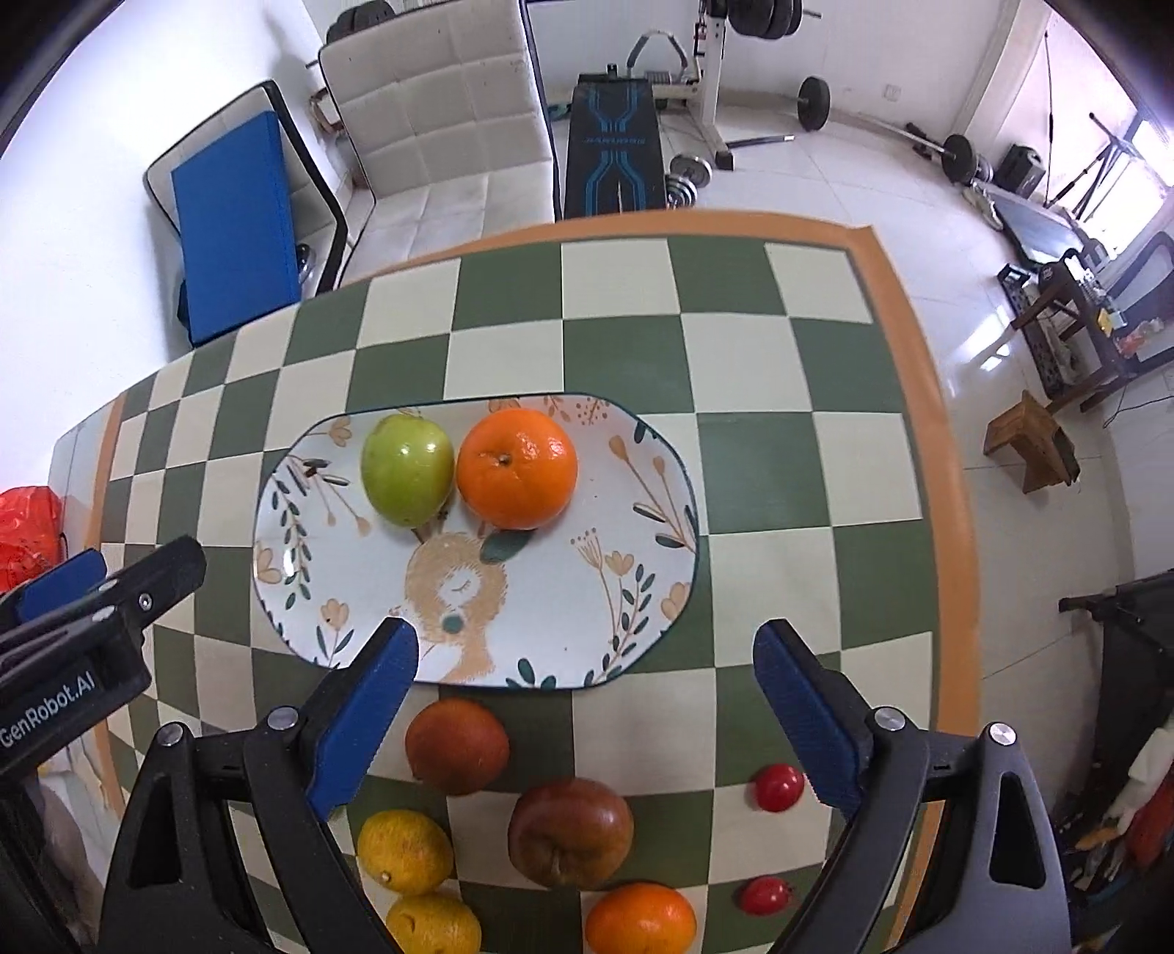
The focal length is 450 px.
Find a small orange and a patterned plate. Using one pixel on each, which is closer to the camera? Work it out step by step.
Small orange: pixel (515, 461), depth: about 21.2 cm
Patterned plate: pixel (564, 604), depth: about 24.1 cm
Depths: 21.2 < 24.1
Answer: small orange
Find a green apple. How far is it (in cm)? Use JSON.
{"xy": [405, 465], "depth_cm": 21.8}
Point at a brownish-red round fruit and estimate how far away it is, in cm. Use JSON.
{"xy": [458, 746], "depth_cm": 19.1}
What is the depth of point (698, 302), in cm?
28.8
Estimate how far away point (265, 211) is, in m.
0.568
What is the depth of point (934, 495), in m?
0.243
